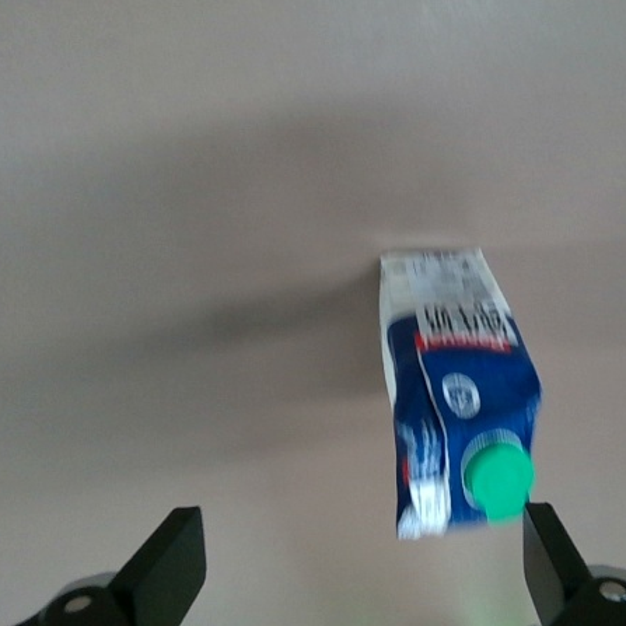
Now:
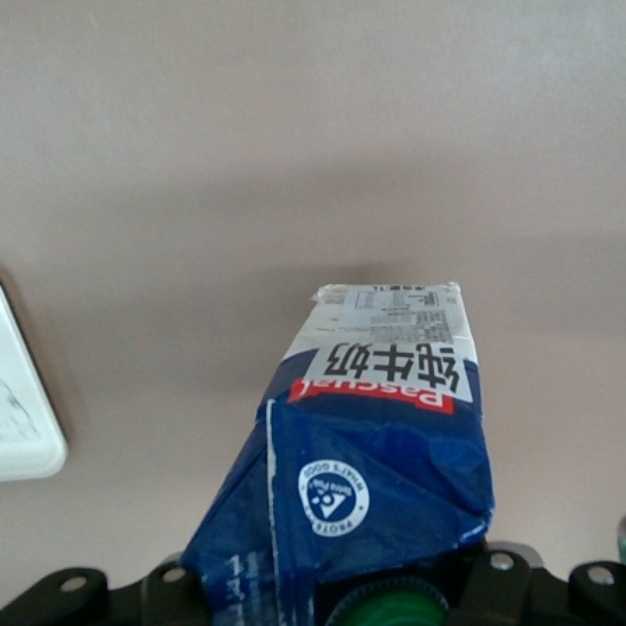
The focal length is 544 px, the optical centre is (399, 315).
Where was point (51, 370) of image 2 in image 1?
out of view
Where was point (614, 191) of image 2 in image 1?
[476, 198]
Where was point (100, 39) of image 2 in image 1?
out of view
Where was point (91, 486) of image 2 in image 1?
out of view
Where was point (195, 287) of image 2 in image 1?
[47, 339]
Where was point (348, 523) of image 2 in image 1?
moved
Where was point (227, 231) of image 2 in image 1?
[71, 277]
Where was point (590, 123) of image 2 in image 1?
[441, 132]
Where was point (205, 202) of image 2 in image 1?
[39, 249]
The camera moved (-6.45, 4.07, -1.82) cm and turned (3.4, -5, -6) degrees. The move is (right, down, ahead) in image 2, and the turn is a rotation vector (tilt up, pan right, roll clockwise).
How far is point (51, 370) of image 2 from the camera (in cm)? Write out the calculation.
Same point in image 1: out of view, so can't triangulate
Depth: about 49.4 cm
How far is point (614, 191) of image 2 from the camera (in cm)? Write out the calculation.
Same point in image 1: (476, 198)
Lens distortion: small
With the camera's turn undone = (476, 198) rotated by (-3.4, 5, 6) degrees = (534, 241)
Parallax in x = 534 - 614 = -80 px
Pixels from centre = 534 - 399 = 135 px
Depth = (focal length * move right - pixels from centre * move ahead) / parallax = (544 * (-6.45) - 135 * (-1.82)) / (-80) = (-3508.8 - (-245.7)) / (-80) = -3263.1 / (-80) = 40.8 cm
